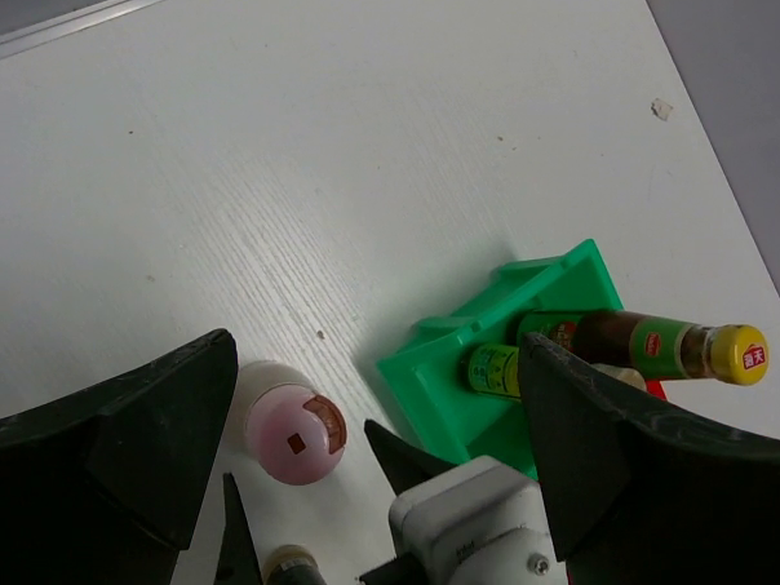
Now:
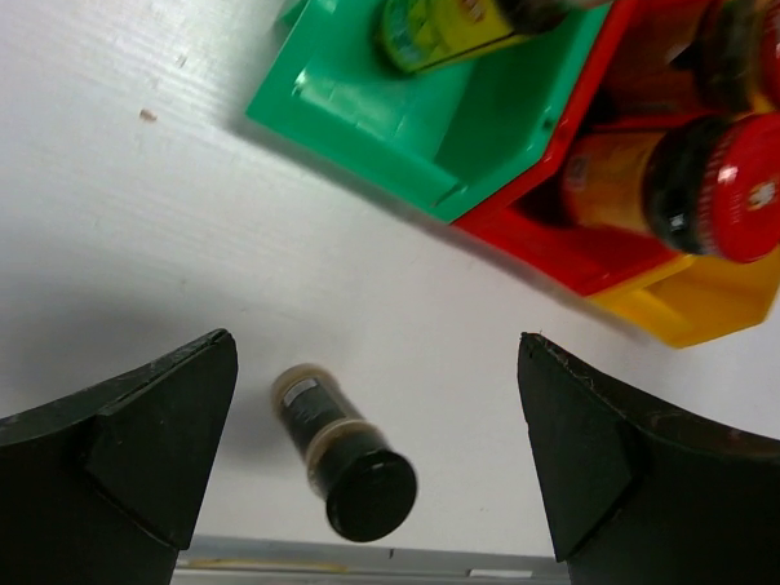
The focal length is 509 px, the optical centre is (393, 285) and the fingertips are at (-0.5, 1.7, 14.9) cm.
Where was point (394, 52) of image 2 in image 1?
[472, 374]
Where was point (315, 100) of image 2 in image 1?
[421, 379]
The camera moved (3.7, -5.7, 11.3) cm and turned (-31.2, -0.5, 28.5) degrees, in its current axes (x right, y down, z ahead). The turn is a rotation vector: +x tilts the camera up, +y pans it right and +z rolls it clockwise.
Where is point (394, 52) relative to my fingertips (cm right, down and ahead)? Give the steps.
Match in image 1: (472, 374)
Lens distortion: small
Corrected for the turn = (472, 374) rotated by (31.2, 0.5, -28.5) degrees = (445, 43)
Shift in x = 445 − 394 = 51 px
Pixels from centre = 445 − 393 = 52 px
Depth = (focal length × move right − pixels from centre × move ahead) / shift = (509 × 3.7 − 52 × 11.3) / 51 = (1883.3 − 587.6) / 51 = 1295.7 / 51 = 25.4 cm
Right of the camera = (x − centre x) × depth / focal length = (394 − 393) × 25.4 / 509 = 0.0 cm
Down from the camera = (y − centre y) × depth / focal length = (52 − 285) × 25.4 / 509 = -11.6 cm
From the fingertips = (right, down, depth) − fingertips = (0.0, -11.6, 25.4) − (-0.5, 1.7, 14.9) = (0.5, -13.3, 10.5) cm
Between the fingers? no
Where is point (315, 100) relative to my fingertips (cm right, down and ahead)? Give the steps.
Match in image 1: (421, 379)
Lens distortion: small
Corrected for the turn = (421, 379) rotated by (31.2, 0.5, -28.5) degrees = (399, 76)
Shift in x = 399 − 315 = 84 px
Pixels from centre = 399 − 393 = 6 px
Depth = (focal length × move right − pixels from centre × move ahead) / shift = (509 × 3.7 − 6 × 11.3) / 84 = (1883.3 − 67.8) / 84 = 1815.5 / 84 = 21.6 cm
Right of the camera = (x − centre x) × depth / focal length = (315 − 393) × 21.6 / 509 = -3.3 cm
Down from the camera = (y − centre y) × depth / focal length = (100 − 285) × 21.6 / 509 = -7.9 cm
From the fingertips = (right, down, depth) − fingertips = (-3.3, -7.9, 21.6) − (-0.5, 1.7, 14.9) = (-2.8, -9.6, 6.7) cm
Between the fingers? no
